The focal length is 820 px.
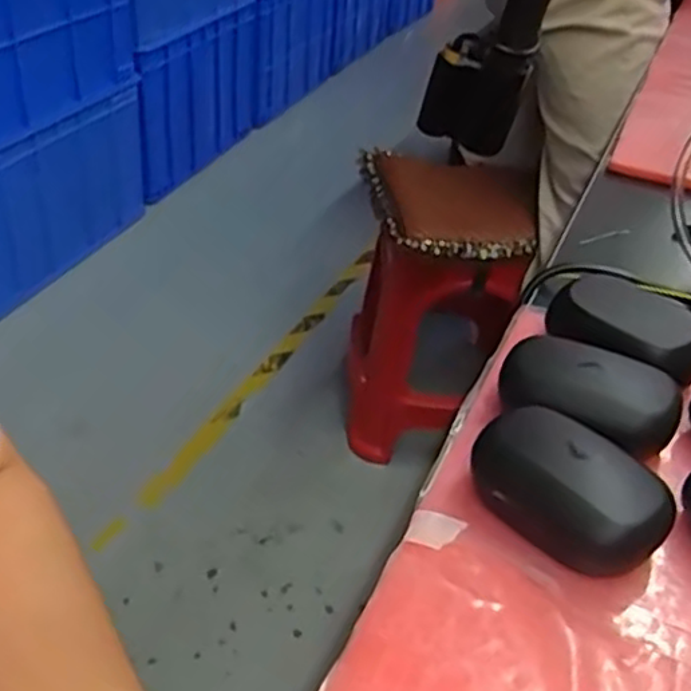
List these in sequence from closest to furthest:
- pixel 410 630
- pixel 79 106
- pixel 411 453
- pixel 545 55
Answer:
1. pixel 410 630
2. pixel 545 55
3. pixel 411 453
4. pixel 79 106

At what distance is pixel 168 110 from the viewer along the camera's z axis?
1975 millimetres

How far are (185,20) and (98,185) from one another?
464 mm

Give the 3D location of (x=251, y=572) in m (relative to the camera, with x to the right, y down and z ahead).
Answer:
(-0.136, 0.333, 1.205)

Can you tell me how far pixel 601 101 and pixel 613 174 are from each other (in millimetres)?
424

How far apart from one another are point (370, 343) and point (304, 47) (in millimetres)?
1408

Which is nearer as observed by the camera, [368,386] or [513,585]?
[513,585]

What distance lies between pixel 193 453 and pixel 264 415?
144 millimetres

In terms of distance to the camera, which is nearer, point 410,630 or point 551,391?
point 410,630

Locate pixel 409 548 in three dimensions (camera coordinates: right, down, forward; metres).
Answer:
(0.027, 0.086, 0.344)

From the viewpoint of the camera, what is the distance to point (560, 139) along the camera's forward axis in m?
1.143

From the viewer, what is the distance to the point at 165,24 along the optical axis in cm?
188.1

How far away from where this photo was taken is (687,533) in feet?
1.131

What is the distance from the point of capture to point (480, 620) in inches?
12.42

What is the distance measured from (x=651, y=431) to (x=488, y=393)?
84 millimetres

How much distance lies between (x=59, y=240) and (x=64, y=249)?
2.1cm

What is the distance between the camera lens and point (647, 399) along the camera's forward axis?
0.376m

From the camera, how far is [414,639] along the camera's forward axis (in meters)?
0.307

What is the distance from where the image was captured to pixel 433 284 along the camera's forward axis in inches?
47.57

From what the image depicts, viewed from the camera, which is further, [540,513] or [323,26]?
[323,26]

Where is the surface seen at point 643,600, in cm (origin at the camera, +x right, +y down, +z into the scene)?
(12.1, 10.4, 32.3)

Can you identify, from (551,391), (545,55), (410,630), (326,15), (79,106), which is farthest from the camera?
(326,15)

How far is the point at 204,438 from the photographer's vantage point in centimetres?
143.6
